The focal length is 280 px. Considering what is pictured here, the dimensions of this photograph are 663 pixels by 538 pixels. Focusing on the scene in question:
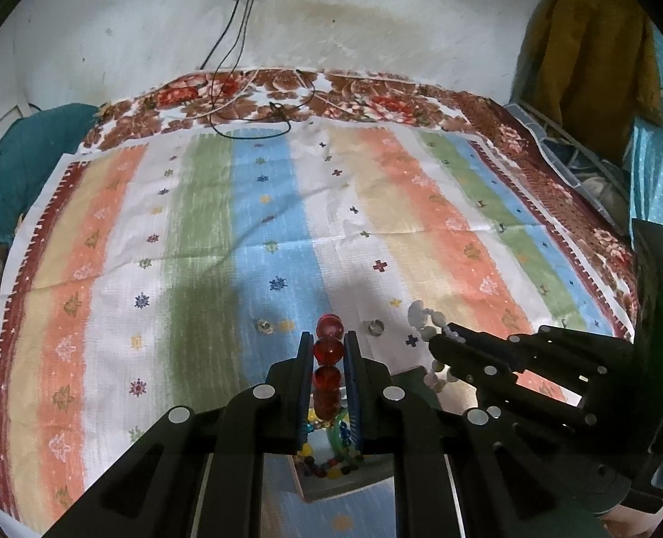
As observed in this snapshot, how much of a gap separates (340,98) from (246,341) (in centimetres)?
75.4

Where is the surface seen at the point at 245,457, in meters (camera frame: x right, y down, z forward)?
(-0.019, 0.043, 0.050)

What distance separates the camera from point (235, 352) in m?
0.28

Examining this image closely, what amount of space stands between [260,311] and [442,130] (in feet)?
2.64

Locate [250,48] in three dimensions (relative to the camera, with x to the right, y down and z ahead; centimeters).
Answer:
(-25.6, -71.6, 64.6)

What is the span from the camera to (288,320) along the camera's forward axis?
31.8 centimetres

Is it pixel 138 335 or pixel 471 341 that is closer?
pixel 471 341

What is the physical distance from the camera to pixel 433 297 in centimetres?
36.6

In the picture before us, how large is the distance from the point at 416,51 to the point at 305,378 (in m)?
1.13

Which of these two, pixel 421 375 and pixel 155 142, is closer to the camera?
pixel 421 375

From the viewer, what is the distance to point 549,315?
1.228 ft

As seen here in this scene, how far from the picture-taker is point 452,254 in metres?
0.42

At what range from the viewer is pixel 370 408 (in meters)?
0.07

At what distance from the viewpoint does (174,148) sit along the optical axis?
50.9 centimetres

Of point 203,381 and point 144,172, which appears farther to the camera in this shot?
point 144,172

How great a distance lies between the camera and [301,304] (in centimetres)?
33.4

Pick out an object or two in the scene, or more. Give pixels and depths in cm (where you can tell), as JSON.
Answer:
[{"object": "bed", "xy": [279, 203], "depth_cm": 43.8}, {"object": "striped cloth", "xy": [216, 230], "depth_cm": 38.6}, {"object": "floral blanket", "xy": [368, 96], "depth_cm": 75.1}, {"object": "pale bead bracelet", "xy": [428, 333]}]

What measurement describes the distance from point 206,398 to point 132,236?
0.29m
